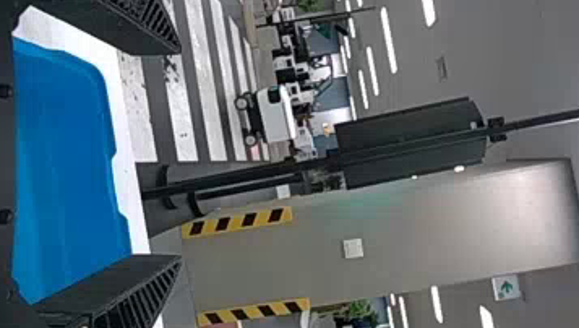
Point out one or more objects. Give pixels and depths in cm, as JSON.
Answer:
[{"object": "bin", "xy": [65, 171], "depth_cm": 47.2}]

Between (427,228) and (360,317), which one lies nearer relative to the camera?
(427,228)

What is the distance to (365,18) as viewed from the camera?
25.061 ft

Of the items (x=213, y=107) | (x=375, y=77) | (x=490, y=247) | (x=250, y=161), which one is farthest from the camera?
(x=375, y=77)

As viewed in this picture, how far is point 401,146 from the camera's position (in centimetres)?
164.3

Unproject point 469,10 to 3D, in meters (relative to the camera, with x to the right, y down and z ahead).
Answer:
(1.789, -1.526, 3.331)

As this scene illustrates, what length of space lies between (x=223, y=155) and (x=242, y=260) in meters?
1.64

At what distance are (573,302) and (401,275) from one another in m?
1.35

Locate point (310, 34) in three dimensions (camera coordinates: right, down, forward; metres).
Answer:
(0.525, -3.175, 8.531)

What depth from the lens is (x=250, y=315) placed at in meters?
2.49

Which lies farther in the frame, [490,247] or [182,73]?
[182,73]

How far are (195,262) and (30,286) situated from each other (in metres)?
2.20

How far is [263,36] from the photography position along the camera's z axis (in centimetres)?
723.1

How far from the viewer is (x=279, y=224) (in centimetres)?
245.3

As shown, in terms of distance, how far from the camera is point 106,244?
1.545ft

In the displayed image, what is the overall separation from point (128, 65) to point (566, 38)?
2755mm

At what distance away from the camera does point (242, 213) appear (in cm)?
258.5

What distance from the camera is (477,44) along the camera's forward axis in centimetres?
327.4
